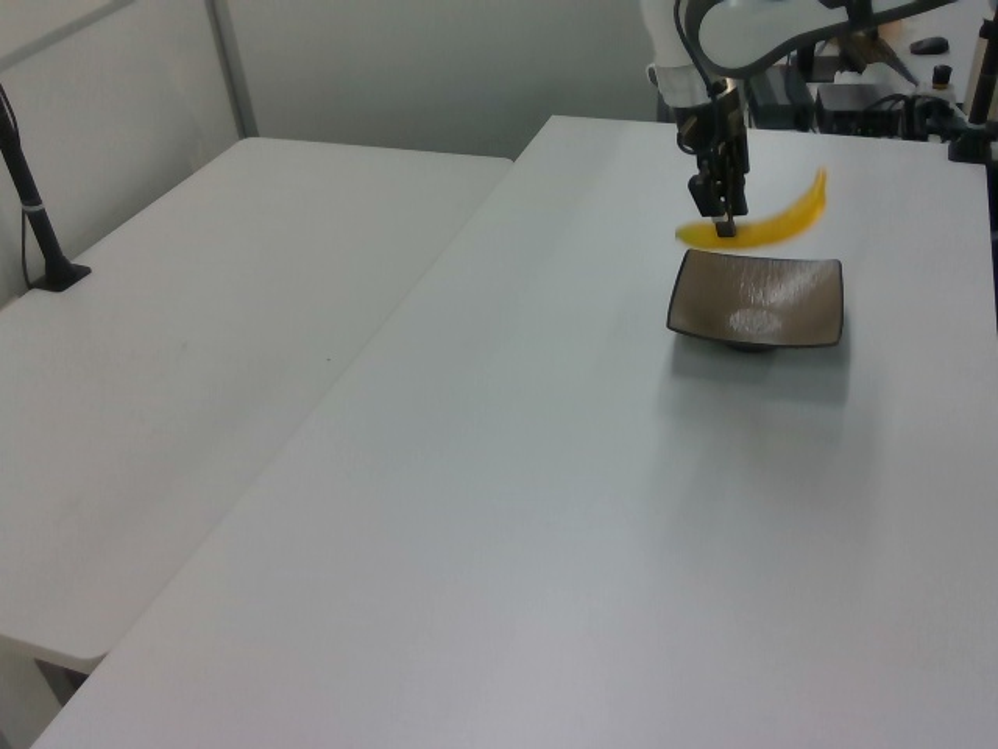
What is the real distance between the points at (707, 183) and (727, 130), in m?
0.063
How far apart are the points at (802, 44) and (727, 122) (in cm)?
18.6
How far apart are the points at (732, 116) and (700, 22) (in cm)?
18.7
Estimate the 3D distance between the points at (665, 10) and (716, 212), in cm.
24.5
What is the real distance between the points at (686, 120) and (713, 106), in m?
0.033
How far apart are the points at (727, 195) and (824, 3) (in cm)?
30.0
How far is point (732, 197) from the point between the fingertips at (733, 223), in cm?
3.4
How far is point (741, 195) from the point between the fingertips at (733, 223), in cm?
3.6
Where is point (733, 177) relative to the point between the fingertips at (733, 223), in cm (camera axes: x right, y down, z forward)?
-0.2, -5.7, -1.0
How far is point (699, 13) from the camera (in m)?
0.914
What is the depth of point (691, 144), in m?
1.104
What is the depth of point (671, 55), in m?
1.037
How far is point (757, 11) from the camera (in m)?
0.885
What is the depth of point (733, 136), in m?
1.091
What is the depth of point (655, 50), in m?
1.057
